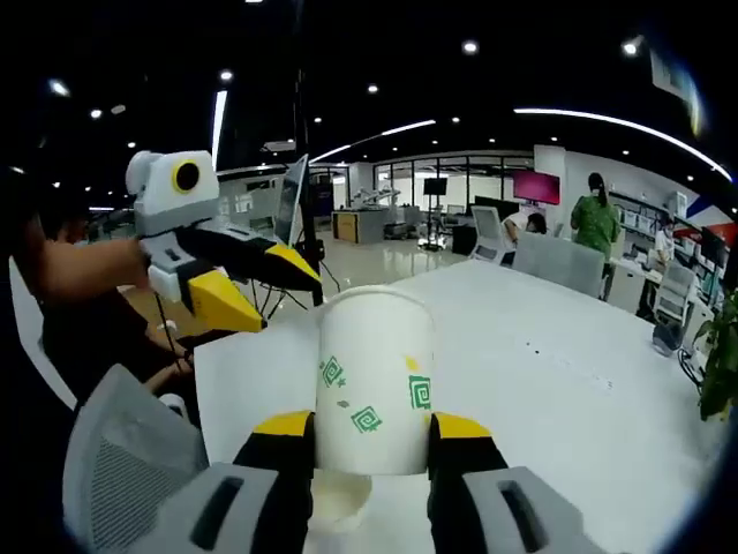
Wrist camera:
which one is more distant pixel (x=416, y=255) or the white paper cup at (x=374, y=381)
pixel (x=416, y=255)
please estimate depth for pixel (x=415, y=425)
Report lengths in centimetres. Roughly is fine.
9
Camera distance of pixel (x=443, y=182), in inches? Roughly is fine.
160
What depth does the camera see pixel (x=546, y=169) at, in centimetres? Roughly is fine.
342
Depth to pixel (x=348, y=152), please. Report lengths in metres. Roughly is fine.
5.37
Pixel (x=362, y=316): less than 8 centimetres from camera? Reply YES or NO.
NO
